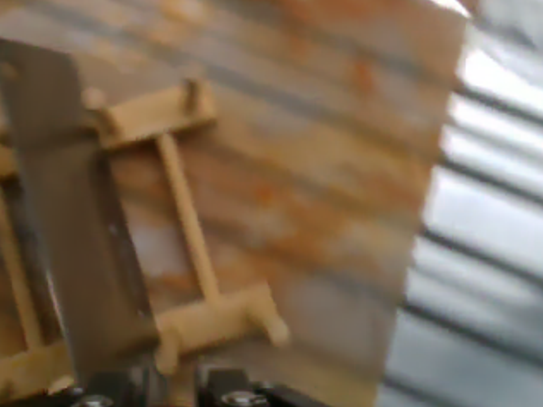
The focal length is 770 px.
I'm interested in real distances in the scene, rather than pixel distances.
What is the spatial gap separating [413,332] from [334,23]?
0.17 meters

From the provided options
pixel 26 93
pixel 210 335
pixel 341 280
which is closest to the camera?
pixel 26 93

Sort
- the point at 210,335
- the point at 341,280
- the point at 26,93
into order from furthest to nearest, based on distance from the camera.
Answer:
the point at 341,280 → the point at 210,335 → the point at 26,93

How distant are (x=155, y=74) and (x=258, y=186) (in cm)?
8.4

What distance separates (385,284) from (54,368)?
0.18m

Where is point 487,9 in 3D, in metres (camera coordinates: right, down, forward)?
(0.120, -0.109, 0.448)

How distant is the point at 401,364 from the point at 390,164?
0.355 feet

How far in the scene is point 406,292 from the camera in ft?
1.42

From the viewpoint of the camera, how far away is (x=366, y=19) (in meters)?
0.44

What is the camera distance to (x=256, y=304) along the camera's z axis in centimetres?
41.0

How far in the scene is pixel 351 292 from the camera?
43.0 centimetres

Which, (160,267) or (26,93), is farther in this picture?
(160,267)

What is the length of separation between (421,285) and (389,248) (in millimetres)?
27

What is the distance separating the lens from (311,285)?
42.7 cm

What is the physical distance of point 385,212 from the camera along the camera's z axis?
1.425 feet

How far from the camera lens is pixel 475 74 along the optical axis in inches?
17.52

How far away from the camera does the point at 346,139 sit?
17.08 inches

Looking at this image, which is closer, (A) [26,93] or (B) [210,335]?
(A) [26,93]

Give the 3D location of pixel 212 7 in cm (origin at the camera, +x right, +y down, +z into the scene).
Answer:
(-3.3, -10.9, 42.9)

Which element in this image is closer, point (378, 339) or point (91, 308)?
point (91, 308)

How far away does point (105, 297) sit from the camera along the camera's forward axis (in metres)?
0.37

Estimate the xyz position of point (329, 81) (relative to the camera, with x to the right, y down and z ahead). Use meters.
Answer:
(0.032, -0.068, 0.435)

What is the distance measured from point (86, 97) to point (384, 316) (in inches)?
7.90
